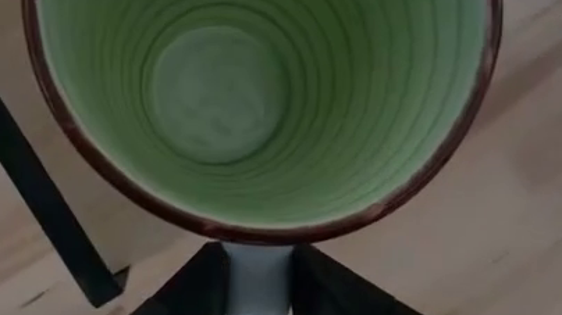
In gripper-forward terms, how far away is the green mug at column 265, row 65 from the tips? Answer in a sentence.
The forward offset of the green mug at column 265, row 65 from the gripper's fingertips along the tool axis is 4.9 centimeters.
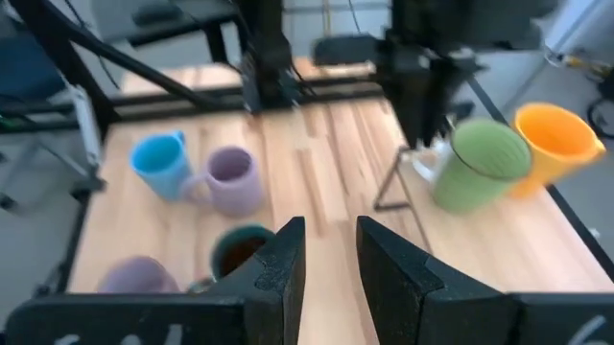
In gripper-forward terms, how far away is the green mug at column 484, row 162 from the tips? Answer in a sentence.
The forward offset of the green mug at column 484, row 162 from the gripper's fingertips along the tool axis is 26.5 centimeters.
